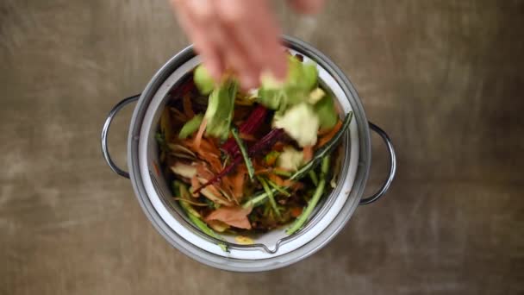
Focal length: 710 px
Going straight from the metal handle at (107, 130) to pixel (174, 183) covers 7.3 centimetres.
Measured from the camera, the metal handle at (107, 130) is 61.1 centimetres away.
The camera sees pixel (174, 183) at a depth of 61.7 centimetres.
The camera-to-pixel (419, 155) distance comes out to 69.5 centimetres.
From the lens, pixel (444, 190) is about 69.8 centimetres away.
